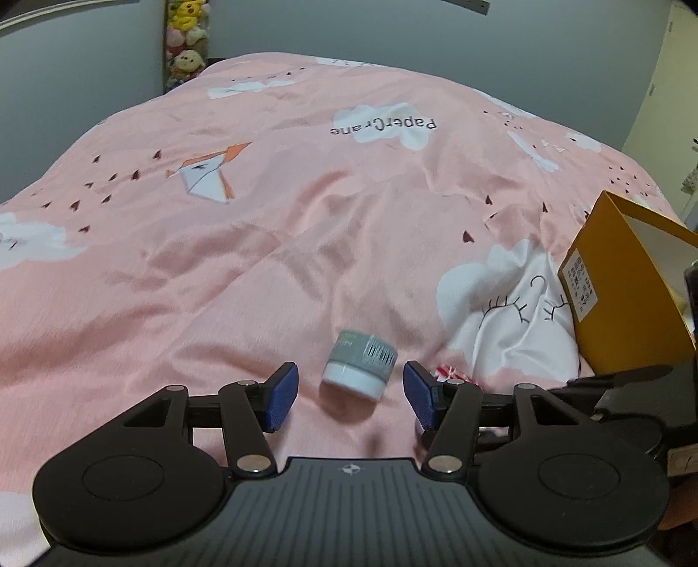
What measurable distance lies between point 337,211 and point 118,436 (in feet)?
0.798

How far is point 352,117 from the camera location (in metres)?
0.467

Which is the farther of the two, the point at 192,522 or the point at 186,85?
the point at 186,85

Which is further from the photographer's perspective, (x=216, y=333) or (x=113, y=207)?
(x=113, y=207)

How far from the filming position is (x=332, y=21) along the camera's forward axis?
1367 millimetres

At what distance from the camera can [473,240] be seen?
0.264 meters

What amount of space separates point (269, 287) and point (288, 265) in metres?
0.023

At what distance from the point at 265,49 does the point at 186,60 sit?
0.473 metres

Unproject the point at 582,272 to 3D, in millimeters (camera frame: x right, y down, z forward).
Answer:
(223, -19, 258)

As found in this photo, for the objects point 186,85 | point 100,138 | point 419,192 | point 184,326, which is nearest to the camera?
point 184,326

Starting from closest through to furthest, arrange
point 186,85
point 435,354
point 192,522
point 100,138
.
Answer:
point 192,522
point 435,354
point 100,138
point 186,85

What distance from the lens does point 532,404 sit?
0.282ft

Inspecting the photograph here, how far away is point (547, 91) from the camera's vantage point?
154.2cm

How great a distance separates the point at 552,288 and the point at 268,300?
0.870 ft

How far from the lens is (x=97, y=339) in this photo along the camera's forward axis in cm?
15.4

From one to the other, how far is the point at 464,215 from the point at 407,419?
0.629 feet

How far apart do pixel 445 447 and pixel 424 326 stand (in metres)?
0.162

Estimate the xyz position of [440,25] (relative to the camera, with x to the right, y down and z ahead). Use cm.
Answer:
(51.2, -152.9, 134.8)

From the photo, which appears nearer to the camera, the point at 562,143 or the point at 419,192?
the point at 419,192

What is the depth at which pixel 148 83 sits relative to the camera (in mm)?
1283

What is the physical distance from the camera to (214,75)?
0.651m

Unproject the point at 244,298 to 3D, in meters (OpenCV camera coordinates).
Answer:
(-0.072, 0.004, 0.215)

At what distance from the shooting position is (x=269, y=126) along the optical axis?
1.407 feet
